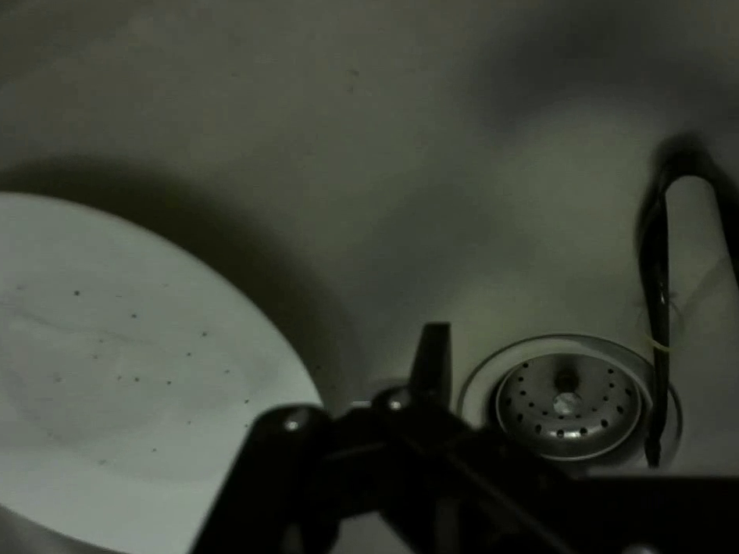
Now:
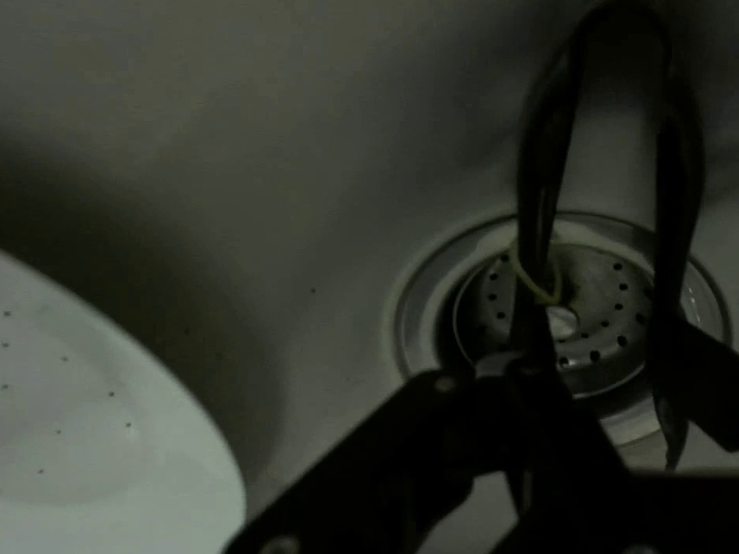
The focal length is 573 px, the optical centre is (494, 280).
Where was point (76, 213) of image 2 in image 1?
[281, 279]
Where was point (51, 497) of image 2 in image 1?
[150, 471]
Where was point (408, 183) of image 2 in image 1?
[504, 304]
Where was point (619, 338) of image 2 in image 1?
[602, 421]
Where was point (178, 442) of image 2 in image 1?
hidden
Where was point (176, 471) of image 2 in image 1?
hidden
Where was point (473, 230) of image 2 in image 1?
[535, 338]
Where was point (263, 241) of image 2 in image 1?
[397, 319]
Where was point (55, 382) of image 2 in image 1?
[211, 385]
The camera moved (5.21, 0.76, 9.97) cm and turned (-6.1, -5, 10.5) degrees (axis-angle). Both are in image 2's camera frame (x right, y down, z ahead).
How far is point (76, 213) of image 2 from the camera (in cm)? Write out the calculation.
Same point in image 1: (281, 279)
Lens distortion: small
Without the rotation = (281, 279) rotated by (6.1, 5, -10.5) degrees = (333, 252)
Parallax in x = 333 - 76 = 257 px
Pixels from centre = 333 - 494 = -161 px
Depth = (focal length * move right - pixels from centre * move ahead) / parallax = (573 * 5.21 - (-161) * 9.97) / 257 = (2985.33 - (-1605.17)) / 257 = 4590.5 / 257 = 17.9 cm
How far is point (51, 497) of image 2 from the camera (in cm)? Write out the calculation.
Same point in image 1: (150, 471)
Lens distortion: small
Without the rotation = (150, 471) rotated by (6.1, 5, -10.5) degrees = (256, 449)
Parallax in x = 256 - 51 = 205 px
Pixels from centre = 256 - 494 = -238 px
Depth = (focal length * move right - pixels from centre * move ahead) / parallax = (573 * 5.21 - (-238) * 9.97) / 205 = (2985.33 - (-2372.86)) / 205 = 5358.19 / 205 = 26.1 cm
